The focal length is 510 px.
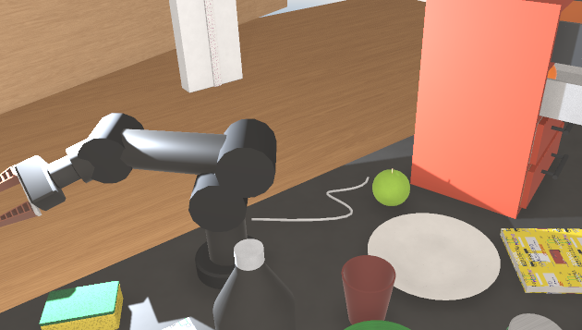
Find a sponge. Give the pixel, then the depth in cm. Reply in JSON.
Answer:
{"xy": [81, 311], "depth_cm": 83.1}

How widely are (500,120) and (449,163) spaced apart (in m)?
0.15

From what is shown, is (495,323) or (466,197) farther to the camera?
(466,197)

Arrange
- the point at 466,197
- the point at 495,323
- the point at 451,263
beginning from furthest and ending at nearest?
the point at 466,197 → the point at 451,263 → the point at 495,323

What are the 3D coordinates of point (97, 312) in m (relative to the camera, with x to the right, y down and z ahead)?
(-0.300, 0.229, 0.826)

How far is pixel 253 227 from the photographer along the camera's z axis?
1.06 meters

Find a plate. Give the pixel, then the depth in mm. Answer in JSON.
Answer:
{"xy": [436, 256], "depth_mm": 950}

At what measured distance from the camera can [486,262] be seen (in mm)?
919

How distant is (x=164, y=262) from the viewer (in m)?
0.98

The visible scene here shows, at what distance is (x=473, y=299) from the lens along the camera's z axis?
33.83 inches

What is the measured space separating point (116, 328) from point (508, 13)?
33.32 inches

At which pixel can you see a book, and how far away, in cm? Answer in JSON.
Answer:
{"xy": [578, 262], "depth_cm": 90.0}

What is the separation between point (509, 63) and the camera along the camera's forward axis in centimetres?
90.9

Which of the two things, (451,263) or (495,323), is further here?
(451,263)

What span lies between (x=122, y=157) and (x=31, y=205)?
0.557ft

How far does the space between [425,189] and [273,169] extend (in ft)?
1.60

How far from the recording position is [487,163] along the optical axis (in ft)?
3.37

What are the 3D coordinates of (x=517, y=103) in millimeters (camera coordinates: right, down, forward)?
(426, -114, 933)

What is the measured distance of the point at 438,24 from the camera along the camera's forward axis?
96.2 centimetres

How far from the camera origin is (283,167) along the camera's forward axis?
290.5 cm
